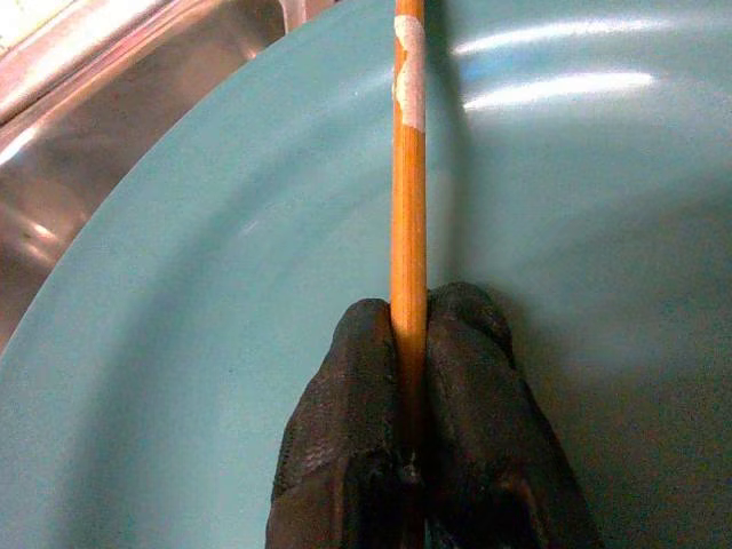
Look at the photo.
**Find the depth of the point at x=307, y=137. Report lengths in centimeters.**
~12.9 cm

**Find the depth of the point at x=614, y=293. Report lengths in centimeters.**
~9.0 cm

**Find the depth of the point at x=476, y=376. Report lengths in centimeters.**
~6.7 cm

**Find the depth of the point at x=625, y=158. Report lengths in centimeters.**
~9.9 cm

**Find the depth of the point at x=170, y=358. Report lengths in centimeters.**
~12.2 cm

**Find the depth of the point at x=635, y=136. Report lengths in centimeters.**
~9.9 cm

